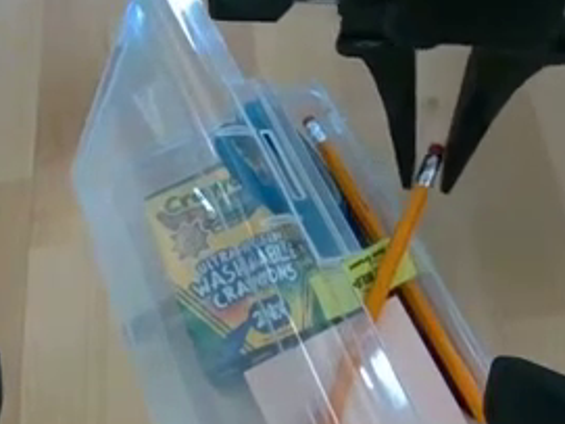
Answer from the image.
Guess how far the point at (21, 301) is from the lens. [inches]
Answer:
I'd estimate 14.0 in.
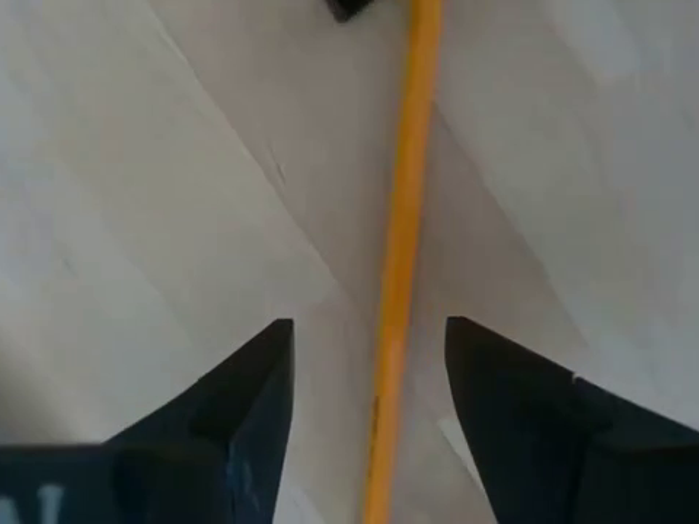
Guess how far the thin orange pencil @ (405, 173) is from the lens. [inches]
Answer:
I'd estimate 4.9 in.
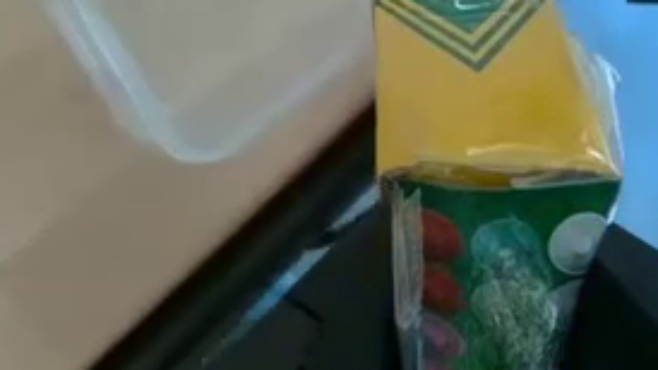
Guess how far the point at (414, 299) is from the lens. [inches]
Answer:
I'd estimate 3.4 in.
